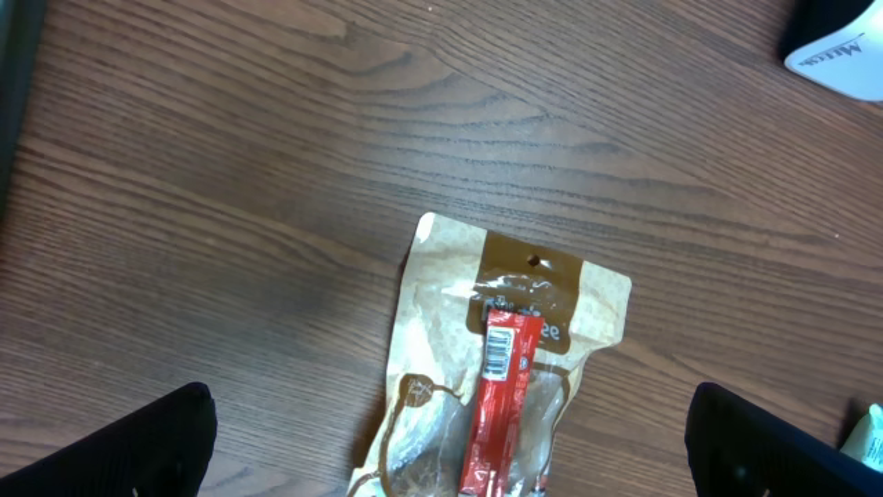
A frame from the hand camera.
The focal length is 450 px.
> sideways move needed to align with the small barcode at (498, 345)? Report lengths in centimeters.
right by 3.3
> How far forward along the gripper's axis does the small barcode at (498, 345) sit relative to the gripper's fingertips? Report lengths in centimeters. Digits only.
14.1
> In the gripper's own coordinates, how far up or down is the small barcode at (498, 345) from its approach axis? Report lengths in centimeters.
down by 9.5
